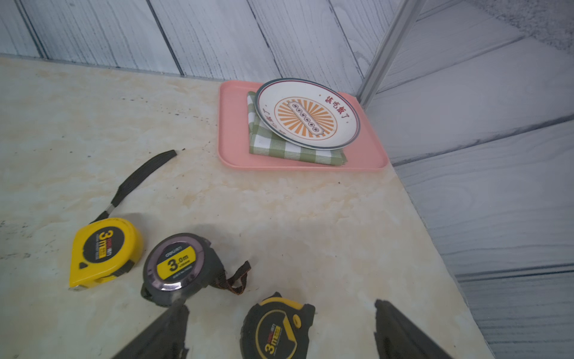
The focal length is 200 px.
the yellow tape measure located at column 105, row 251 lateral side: left
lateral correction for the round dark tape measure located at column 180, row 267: left
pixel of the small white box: not visible
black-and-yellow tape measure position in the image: column 276, row 329
